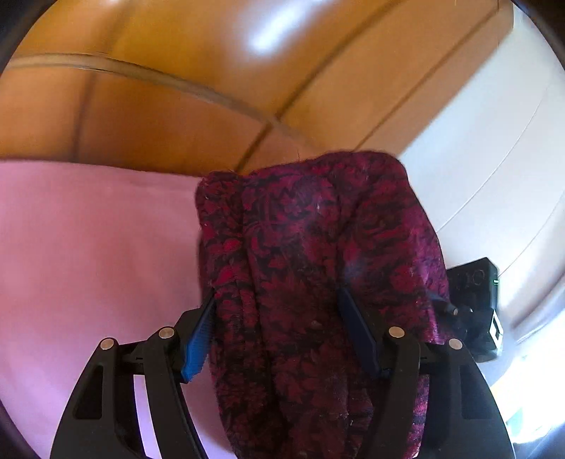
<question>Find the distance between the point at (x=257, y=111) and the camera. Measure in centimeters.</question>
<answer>Approx. 41 centimeters</answer>
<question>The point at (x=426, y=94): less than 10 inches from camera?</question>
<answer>No</answer>
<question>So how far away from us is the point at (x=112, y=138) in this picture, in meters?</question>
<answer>Approx. 0.27 meters</answer>
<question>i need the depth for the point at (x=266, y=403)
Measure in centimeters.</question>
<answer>Approx. 8 centimeters</answer>
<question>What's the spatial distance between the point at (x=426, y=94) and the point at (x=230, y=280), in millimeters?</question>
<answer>Approx. 952 millimeters</answer>
